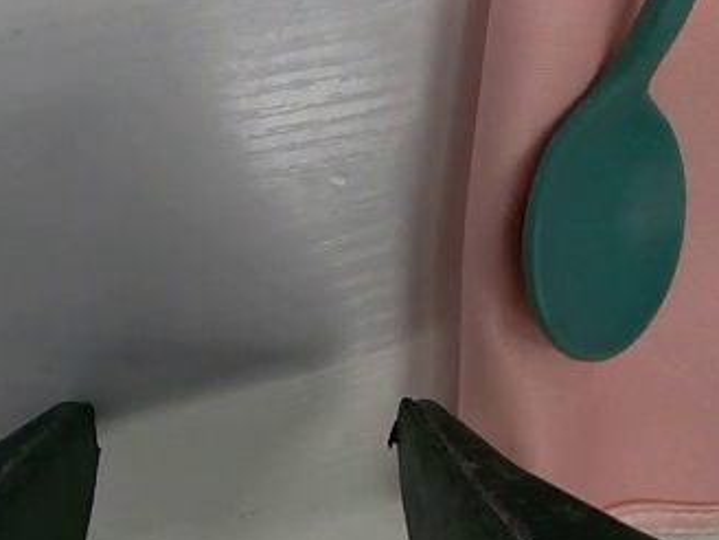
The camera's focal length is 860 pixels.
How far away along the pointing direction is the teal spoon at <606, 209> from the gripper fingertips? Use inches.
Something like 0.9 in.
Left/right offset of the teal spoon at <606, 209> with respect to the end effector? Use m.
Maybe 0.061 m to the right.
